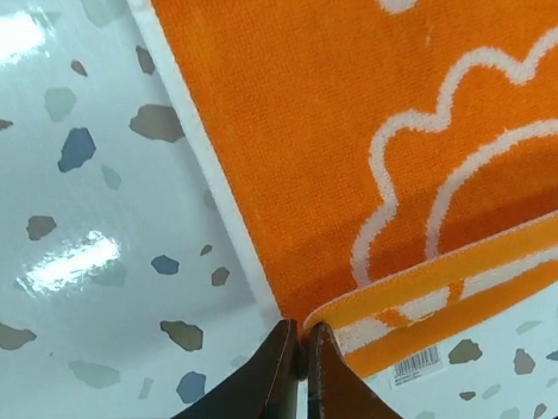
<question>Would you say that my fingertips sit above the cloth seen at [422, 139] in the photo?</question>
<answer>No.</answer>
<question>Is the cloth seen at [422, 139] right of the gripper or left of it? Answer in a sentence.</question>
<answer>To reach the cloth seen at [422, 139], the hand has to go right.</answer>
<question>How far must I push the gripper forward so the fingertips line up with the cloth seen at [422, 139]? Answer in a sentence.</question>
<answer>The fingertips would draw even with the cloth seen at [422, 139] after a forward move of 2.5 in.</answer>
